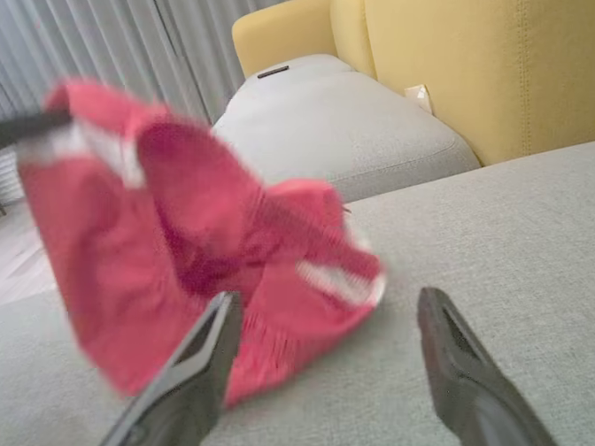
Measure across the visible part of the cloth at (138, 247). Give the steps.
Physical size ≈ 19.6 cm
Edge pixels: (25, 194), (339, 341)
Apparent size = √((339 - 25)² + (341 - 194)²) = 347 px
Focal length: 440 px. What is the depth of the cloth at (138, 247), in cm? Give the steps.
Distance from the camera = focal length · physical size / apparent size = 440 · 19.6 / 347 = 24.9 cm
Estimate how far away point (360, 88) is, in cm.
114.6
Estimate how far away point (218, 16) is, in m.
3.375
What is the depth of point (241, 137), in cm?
93.4
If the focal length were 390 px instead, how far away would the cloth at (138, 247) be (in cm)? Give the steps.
Distance from the camera = focal length · physical size / apparent size = 390 · 19.6 / 347 = 22.0 cm
